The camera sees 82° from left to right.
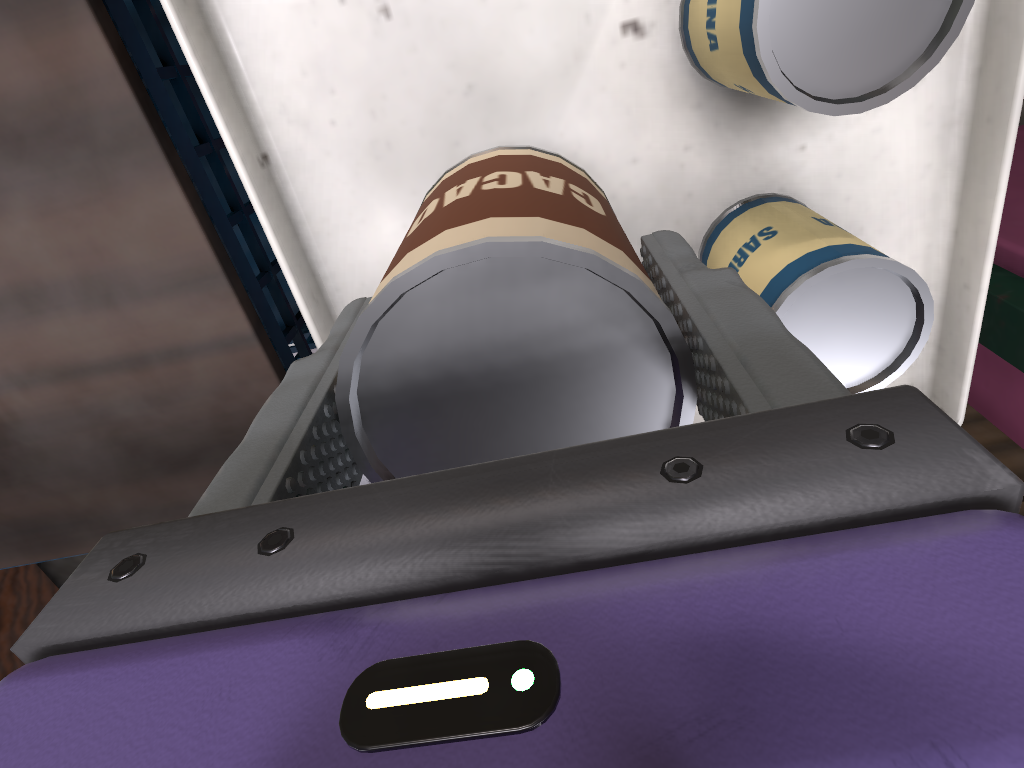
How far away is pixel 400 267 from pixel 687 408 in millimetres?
69

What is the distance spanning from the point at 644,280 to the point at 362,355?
0.063m

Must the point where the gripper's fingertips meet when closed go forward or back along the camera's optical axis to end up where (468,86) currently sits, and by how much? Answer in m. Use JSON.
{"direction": "forward", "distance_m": 0.060}

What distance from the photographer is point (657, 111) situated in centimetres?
24.8

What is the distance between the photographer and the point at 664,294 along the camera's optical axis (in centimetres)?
14.8

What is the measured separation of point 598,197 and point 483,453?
9.0 centimetres

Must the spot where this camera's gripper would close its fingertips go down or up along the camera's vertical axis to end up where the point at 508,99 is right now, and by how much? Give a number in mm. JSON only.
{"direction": "up", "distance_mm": 93}

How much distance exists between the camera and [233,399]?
313 mm

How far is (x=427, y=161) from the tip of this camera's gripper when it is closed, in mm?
110

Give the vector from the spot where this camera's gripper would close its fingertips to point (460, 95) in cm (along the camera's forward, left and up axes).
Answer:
(6.2, 2.2, 9.4)

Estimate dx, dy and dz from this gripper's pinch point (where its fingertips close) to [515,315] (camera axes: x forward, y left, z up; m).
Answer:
(-0.061, 0.000, -0.011)

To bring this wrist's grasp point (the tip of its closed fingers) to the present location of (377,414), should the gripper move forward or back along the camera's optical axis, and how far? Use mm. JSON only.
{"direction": "back", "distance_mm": 48}

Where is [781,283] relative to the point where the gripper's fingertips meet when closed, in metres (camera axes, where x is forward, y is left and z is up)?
(0.020, -0.092, 0.009)

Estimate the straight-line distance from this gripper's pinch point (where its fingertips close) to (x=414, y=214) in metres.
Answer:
0.111

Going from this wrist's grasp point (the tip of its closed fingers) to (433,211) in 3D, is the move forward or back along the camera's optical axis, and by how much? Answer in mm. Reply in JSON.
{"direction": "back", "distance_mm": 25}

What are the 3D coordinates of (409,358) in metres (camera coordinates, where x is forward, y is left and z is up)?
(0.128, 0.022, 0.006)

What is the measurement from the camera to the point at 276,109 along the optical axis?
9.79 inches

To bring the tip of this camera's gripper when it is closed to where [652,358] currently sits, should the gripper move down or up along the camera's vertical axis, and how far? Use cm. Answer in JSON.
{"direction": "down", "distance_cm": 2.0}

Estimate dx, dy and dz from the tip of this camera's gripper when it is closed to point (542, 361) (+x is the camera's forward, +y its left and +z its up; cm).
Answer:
(-5.5, -0.6, -2.1)

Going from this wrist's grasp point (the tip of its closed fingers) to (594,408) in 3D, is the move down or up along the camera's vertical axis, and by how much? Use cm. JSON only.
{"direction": "down", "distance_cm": 3.1}
